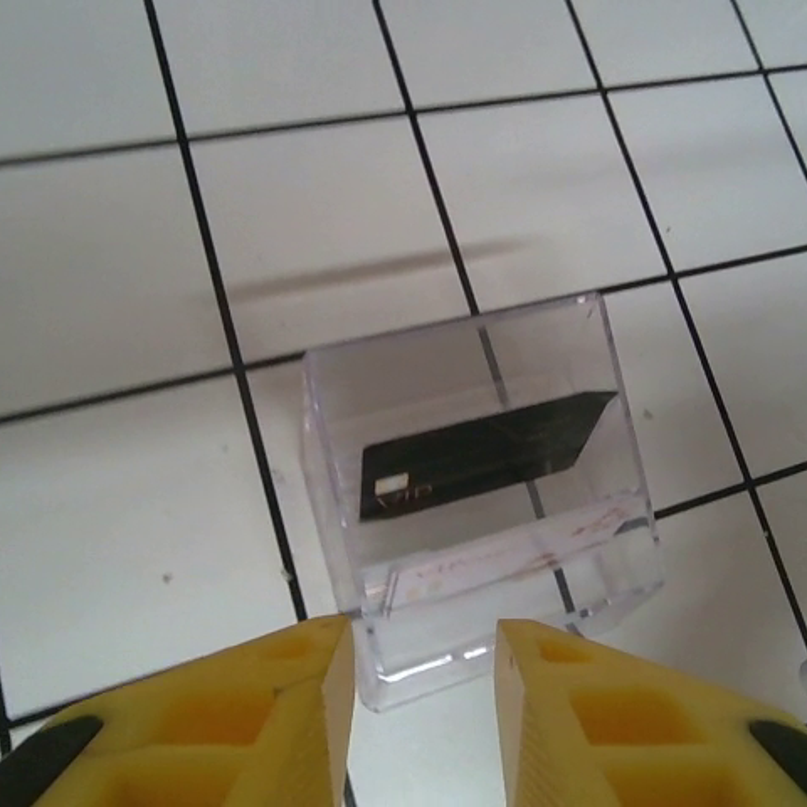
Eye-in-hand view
Question: Check whether the thin credit card at pixel x=449, y=463 sits less than 20 cm away from the jaw tips.
A) Yes B) No
Answer: A) Yes

